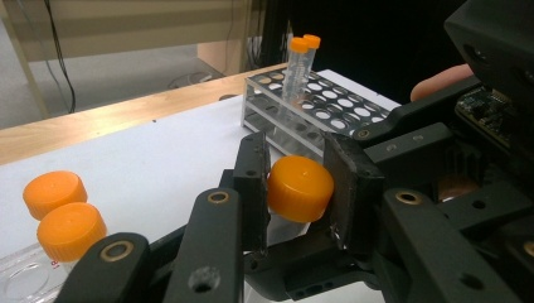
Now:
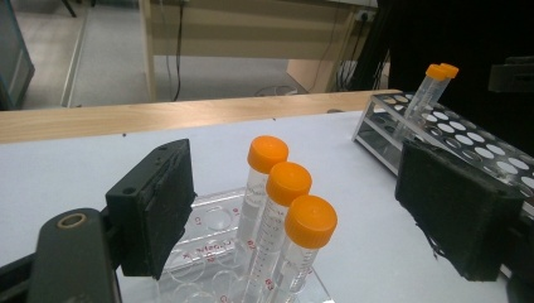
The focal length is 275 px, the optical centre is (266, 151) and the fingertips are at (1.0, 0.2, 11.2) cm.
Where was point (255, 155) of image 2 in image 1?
[28, 203]
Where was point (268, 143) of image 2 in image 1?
[50, 183]
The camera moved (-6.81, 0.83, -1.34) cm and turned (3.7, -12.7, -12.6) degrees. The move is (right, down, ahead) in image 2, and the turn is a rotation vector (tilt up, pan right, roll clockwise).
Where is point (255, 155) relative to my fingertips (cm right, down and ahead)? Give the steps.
Match in image 1: (28, 203)
Lens distortion: small
Corrected for the turn = (28, 203) rotated by (-3.7, 12.7, 12.6) degrees = (111, 173)
Disparity in x = 111 − 255 = -144 px
Pixels from centre = 111 − 266 = -155 px
Depth = (focal length × move right − pixels from centre × move ahead) / disparity = (275 × (-6.81) − (-155) × (-1.34)) / (-144) = (-1872.75 − 207.7) / (-144) = -2080.45 / (-144) = 14.4 cm
Right of the camera = (x − centre x) × depth / focal length = (255 − 266) × 14.4 / 275 = -0.6 cm
Down from the camera = (y − centre y) × depth / focal length = (155 − 151) × 14.4 / 275 = 0.2 cm
From the fingertips = (right, down, depth) − fingertips = (-0.6, 0.2, 14.4) − (1.0, 0.2, 11.2) = (-1.6, 0.0, 3.2) cm
Is that point where the fingertips would close? no
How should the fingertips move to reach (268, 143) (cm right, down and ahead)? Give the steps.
Match in image 1: (50, 183)
Lens distortion: small
Corrected for the turn = (50, 183) rotated by (-3.7, 12.7, 12.6) degrees = (131, 160)
Disparity in x = 131 − 268 = -137 px
Pixels from centre = 131 − 266 = -135 px
Depth = (focal length × move right − pixels from centre × move ahead) / disparity = (275 × (-6.81) − (-135) × (-1.34)) / (-137) = (-1872.75 − 180.9) / (-137) = -2053.65 / (-137) = 15.0 cm
Right of the camera = (x − centre x) × depth / focal length = (268 − 266) × 15.0 / 275 = 0.1 cm
Down from the camera = (y − centre y) × depth / focal length = (143 − 151) × 15.0 / 275 = -0.4 cm
From the fingertips = (right, down, depth) − fingertips = (0.1, -0.4, 15.0) − (1.0, 0.2, 11.2) = (-0.9, -0.6, 3.8) cm
Is that point where the fingertips would close? no
